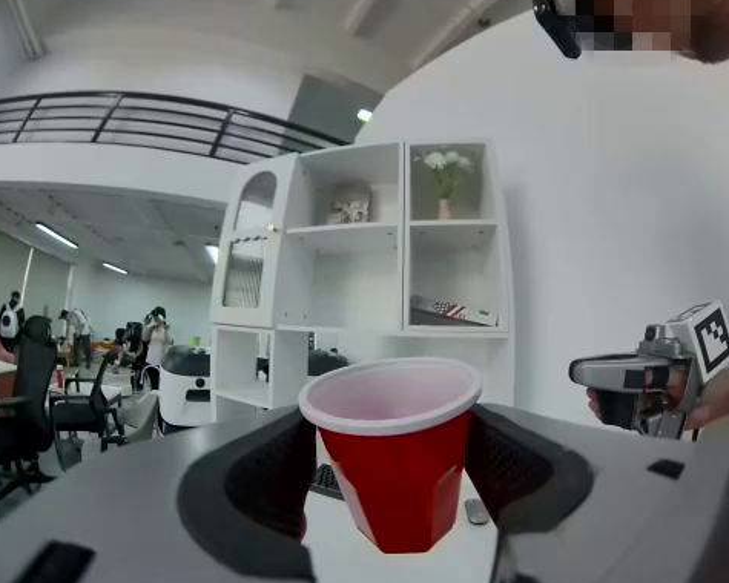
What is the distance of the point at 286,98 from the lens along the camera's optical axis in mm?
2644

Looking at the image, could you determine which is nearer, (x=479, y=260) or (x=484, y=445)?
(x=484, y=445)

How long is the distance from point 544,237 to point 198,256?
14.437ft

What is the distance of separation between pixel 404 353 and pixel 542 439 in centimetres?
127.3

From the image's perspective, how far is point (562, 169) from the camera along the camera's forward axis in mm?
582

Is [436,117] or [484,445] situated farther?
[436,117]

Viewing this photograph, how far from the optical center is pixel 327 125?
2847 millimetres

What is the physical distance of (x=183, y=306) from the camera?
3.647 m

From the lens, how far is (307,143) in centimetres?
273.3

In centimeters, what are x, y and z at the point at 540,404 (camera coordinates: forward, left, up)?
(55.3, -53.7, -35.2)

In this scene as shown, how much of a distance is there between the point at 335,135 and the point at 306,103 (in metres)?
0.757

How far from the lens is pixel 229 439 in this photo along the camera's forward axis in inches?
2.65

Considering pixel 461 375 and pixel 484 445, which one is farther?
pixel 461 375

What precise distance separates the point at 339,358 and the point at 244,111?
3002 mm

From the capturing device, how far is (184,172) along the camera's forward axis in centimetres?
185.9

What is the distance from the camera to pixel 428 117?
1404 millimetres

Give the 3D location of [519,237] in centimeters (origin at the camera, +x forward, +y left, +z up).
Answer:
(72.6, -56.2, 20.2)

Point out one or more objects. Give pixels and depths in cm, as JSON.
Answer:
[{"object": "cup", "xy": [395, 461], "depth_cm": 7.9}]
